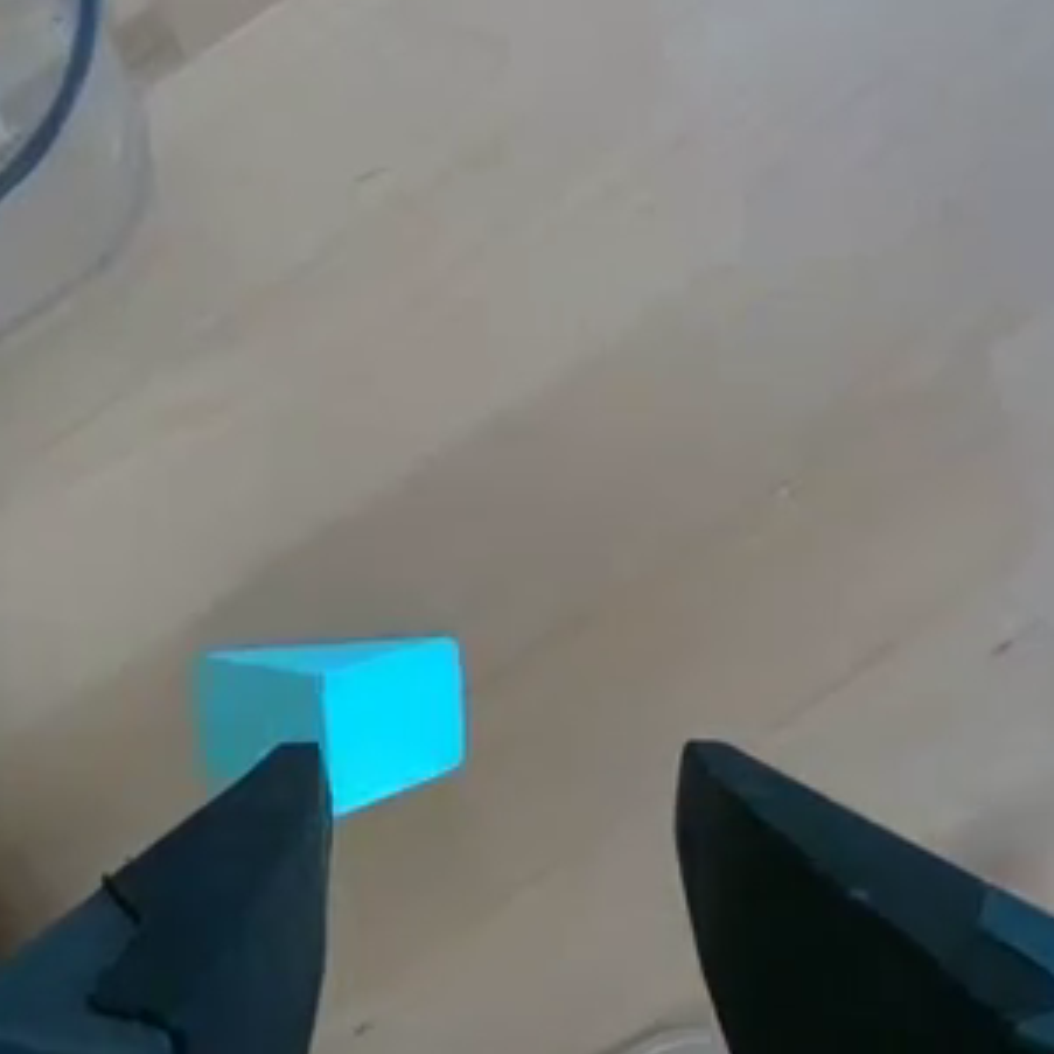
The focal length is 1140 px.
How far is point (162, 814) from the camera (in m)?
0.251
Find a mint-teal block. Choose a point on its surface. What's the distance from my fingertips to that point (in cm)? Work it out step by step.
Where the fingertips would meet: pixel (489, 807), depth ≈ 11.0 cm
Mint-teal block: pixel (355, 698), depth ≈ 22.4 cm
Forward = object depth - fingertip depth = 22.4 - 11.0 = 11.4 cm
Right of the fingertips ≈ -1.6 cm
Down from the fingertips ≈ -0.1 cm
Straight-line distance = √(forward² + right² + down²) = √(11.4² + (-1.6)² + (-0.1)²) = 11.5 cm
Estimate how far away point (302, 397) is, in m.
0.238
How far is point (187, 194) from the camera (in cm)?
23.0
